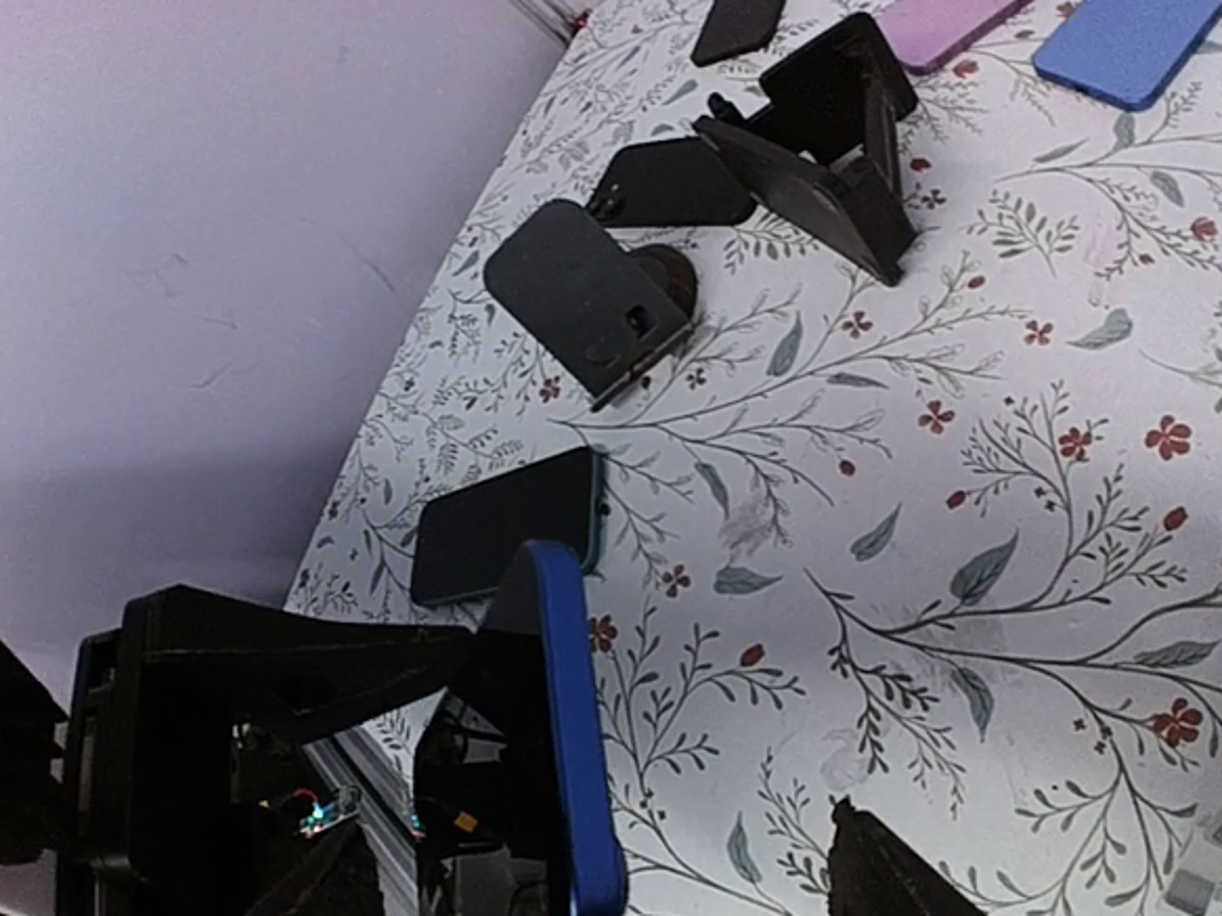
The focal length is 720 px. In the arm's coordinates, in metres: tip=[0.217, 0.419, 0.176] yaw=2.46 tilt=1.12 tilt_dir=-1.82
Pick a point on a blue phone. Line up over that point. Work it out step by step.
Blue phone: at (1124, 45)
Spot straight below the gripper: (602, 858)
Error right in the picture ≈ 0.203 m
Error up in the picture ≈ 0.294 m
Picture right, in the arm's axes = (cos(yaw), sin(yaw)) = (cos(2.46), sin(2.46)) = (-0.777, 0.630)
Picture up, in the arm's axes = (-sin(yaw), cos(yaw)) = (-0.630, -0.777)
Move = error right * picture right + error up * picture up = 0.203 * (-0.777, 0.630) + 0.294 * (-0.630, -0.777) = (-0.343, -0.101) m
New position = tip + move = (0.217, 0.419) + (-0.343, -0.101) = (-0.126, 0.318) m
Distance to move = sqrt((-0.343)^2 + (-0.101)^2) = 0.358 m
Lined up before moving (within 0.02 m)? 0.358 >= 0.02, so no
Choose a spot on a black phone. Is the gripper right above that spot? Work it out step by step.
Black phone: at (476, 527)
Spot straight below the gripper: (602, 858)
Error right in the picture ≈ -0.222 m
Error up in the picture ≈ 0.188 m
Picture right, in the arm's axes = (cos(yaw), sin(yaw)) = (cos(2.46), sin(2.46)) = (-0.777, 0.630)
Picture up, in the arm's axes = (-sin(yaw), cos(yaw)) = (-0.630, -0.777)
Move = error right * picture right + error up * picture up = -0.222 * (-0.777, 0.630) + 0.188 * (-0.630, -0.777) = (0.054, -0.286) m
New position = tip + move = (0.217, 0.419) + (0.054, -0.286) = (0.271, 0.133) m
Distance to move = sqrt(0.054^2 + (-0.286)^2) = 0.291 m
Lined up (within 0.02 m)? 0.291 >= 0.02, so no
